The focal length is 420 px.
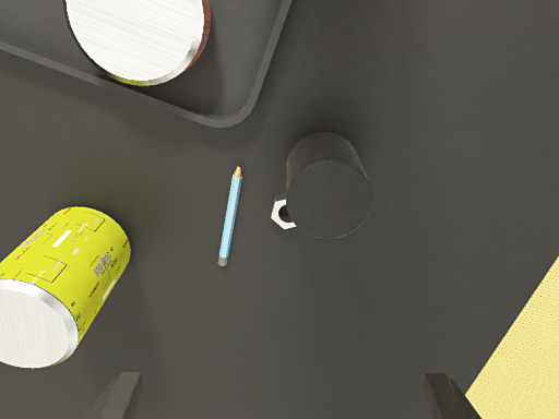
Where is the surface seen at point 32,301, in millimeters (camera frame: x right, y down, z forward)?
(-152, 57, 258)

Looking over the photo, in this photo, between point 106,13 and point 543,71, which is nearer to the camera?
point 106,13

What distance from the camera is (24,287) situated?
256 millimetres

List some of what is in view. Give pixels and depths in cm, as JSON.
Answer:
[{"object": "pencil", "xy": [230, 216], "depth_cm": 34.5}, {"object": "nut", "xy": [278, 214], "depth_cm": 34.1}, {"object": "cylinder", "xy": [326, 187], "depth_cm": 26.8}, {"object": "can", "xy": [140, 36], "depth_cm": 25.6}]

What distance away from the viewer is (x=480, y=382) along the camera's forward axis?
1.403m

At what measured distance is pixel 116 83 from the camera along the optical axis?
293 millimetres

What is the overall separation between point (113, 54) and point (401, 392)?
0.414 m

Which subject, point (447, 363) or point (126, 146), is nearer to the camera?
point (126, 146)

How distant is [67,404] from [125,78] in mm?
380

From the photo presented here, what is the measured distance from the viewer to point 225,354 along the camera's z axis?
423 mm

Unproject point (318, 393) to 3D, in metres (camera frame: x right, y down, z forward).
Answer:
(0.041, 0.196, 0.446)

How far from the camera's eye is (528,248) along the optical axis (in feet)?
1.186

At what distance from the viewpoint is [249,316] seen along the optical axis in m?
0.401

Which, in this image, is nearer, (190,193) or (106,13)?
(106,13)

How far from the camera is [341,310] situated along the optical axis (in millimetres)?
396

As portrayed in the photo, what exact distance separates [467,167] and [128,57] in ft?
0.853

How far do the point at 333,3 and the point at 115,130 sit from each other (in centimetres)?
18.5

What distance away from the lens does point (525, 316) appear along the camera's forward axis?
127.6cm
